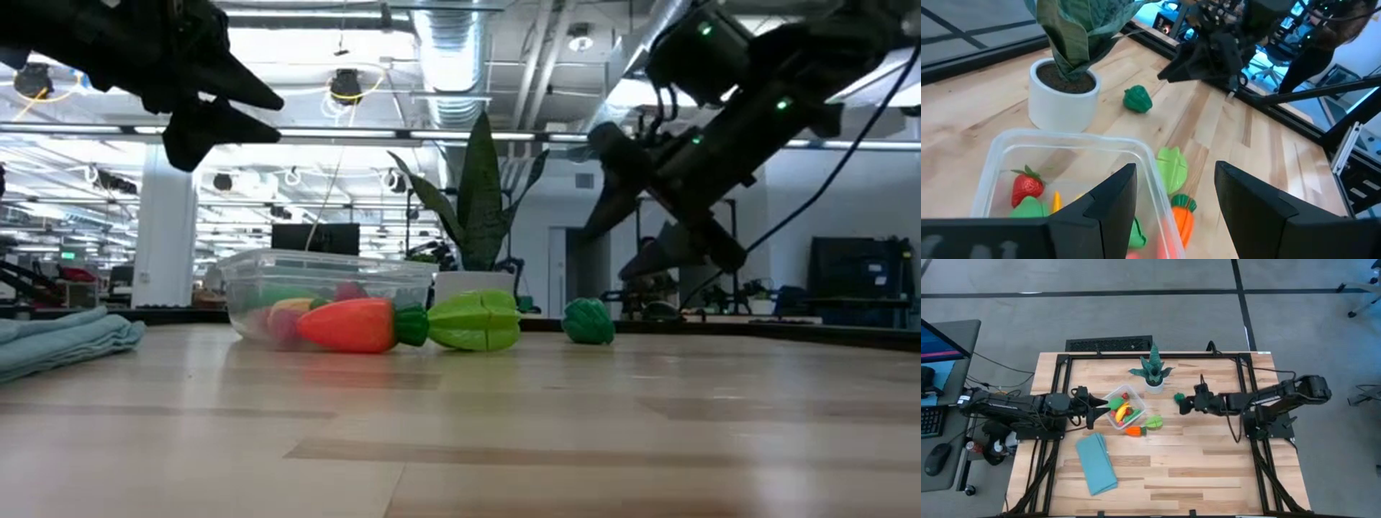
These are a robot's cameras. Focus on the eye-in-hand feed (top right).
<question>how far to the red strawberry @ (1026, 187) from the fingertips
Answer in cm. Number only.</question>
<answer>19.3</answer>
